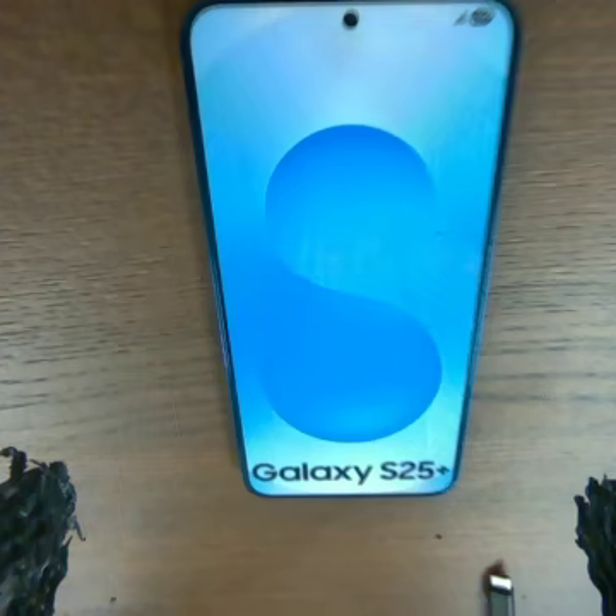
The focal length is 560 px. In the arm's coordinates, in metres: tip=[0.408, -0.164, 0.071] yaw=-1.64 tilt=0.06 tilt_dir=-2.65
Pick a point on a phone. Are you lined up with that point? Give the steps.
Phone: pixel (349, 93)
Where the gripper would land: (326, 305)
Error right in the picture ≈ 0.006 m
Error up in the picture ≈ 0.057 m
Picture right, in the arm's axes = (cos(yaw), sin(yaw)) = (cos(-1.64), sin(-1.64)) = (-0.069, -0.998)
Picture up, in the arm's axes = (-sin(yaw), cos(yaw)) = (0.998, -0.069)
Move = error right × picture right + error up × picture up = 0.006 × (-0.069, -0.998) + 0.057 × (0.998, -0.069) = (0.056, -0.010) m
New position = tip + move = (0.408, -0.164) + (0.056, -0.010) = (0.464, -0.174) m
Length of the move = √(0.056² + (-0.010)²) = 0.057 m
Lined up (within 0.02 m)? 0.057 ≥ 0.02, so no
